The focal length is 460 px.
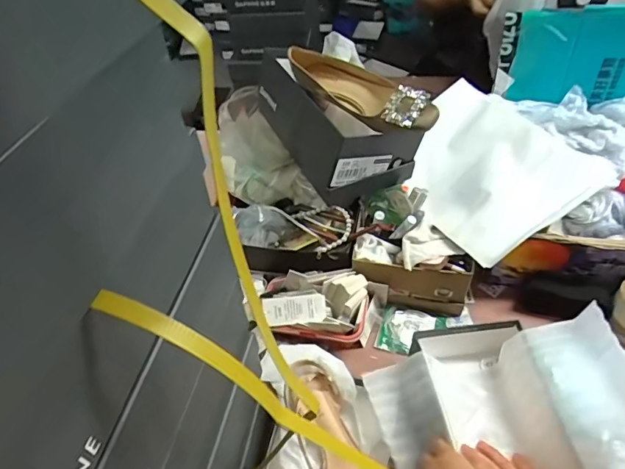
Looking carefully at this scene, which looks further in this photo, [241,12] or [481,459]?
[241,12]

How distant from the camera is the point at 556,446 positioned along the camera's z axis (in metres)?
0.536

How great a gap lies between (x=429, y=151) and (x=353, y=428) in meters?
0.465

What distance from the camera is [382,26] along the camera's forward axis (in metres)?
2.333

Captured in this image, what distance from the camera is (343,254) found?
70.5 cm

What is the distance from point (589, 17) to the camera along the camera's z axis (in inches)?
27.19

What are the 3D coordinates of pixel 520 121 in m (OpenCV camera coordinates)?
(0.359, -0.195, 0.792)

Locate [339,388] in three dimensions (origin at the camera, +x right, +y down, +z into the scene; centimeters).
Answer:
(3.7, 21.2, 63.2)

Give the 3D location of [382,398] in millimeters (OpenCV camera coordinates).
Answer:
(94, 220, 617)

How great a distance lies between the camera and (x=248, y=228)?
758 mm

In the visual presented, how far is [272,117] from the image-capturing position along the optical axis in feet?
2.689

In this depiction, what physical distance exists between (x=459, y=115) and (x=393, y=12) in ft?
5.971

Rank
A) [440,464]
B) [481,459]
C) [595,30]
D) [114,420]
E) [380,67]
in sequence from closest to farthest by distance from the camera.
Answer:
[114,420], [440,464], [481,459], [595,30], [380,67]

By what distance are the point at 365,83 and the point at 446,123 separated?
0.174m

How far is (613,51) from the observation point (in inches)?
29.06

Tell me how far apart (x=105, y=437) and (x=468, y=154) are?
27.67 inches

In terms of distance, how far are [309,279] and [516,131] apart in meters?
0.431

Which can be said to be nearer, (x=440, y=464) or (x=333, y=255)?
(x=440, y=464)

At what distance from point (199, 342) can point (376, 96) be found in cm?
53.2

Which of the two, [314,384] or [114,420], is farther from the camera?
[314,384]

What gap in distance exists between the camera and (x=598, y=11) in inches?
26.23

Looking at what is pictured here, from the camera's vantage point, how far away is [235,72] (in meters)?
0.972

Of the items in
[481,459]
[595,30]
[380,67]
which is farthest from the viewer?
[380,67]
